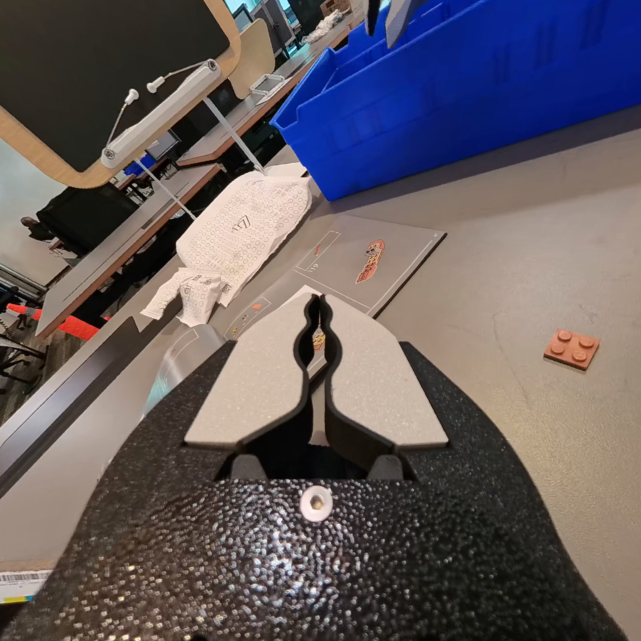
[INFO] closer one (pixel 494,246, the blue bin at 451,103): pixel 494,246
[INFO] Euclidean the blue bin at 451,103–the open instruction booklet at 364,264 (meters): 0.141
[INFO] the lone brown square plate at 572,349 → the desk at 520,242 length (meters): 0.082
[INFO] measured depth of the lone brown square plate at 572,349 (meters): 0.129
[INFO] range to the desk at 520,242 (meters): 0.177
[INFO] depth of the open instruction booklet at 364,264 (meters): 0.236
